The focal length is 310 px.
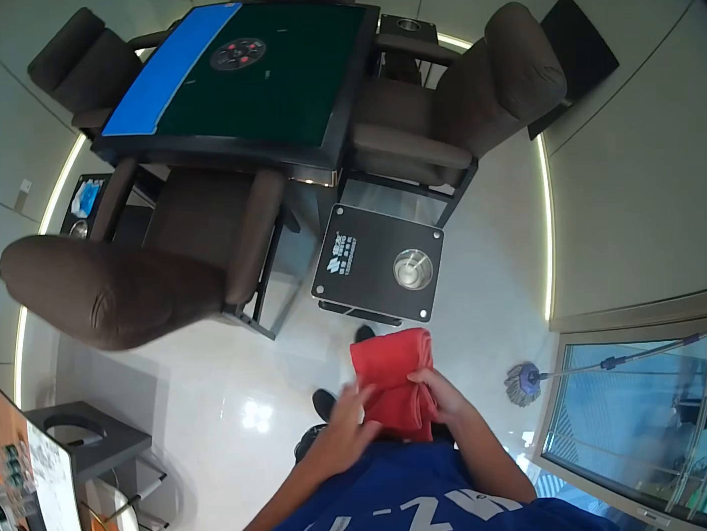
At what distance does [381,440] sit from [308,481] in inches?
7.93

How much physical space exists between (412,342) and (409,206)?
1284mm

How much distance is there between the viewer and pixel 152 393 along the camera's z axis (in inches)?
51.46

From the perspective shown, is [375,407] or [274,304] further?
[274,304]

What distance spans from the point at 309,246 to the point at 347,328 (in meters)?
0.447

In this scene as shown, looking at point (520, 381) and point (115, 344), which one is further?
point (520, 381)

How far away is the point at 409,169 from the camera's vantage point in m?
1.156

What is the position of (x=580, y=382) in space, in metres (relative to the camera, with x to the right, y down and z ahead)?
(1.583, 0.765, 1.557)

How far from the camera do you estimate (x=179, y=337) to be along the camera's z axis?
1.290 meters

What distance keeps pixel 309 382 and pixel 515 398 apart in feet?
3.870

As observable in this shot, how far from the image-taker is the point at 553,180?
1.769 meters

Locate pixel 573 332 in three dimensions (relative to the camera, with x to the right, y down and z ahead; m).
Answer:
(1.446, 0.411, 1.581)

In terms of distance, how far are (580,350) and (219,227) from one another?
2199mm

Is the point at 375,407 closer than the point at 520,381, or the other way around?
the point at 375,407

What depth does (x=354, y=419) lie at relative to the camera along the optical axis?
0.415 m

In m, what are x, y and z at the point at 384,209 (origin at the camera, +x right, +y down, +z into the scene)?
(0.160, -0.290, 1.559)

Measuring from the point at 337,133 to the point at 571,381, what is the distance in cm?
195.9

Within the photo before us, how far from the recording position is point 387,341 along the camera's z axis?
0.492 m

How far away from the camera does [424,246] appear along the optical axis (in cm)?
103.5

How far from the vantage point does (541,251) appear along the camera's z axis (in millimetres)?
1683

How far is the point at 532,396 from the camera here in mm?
1446
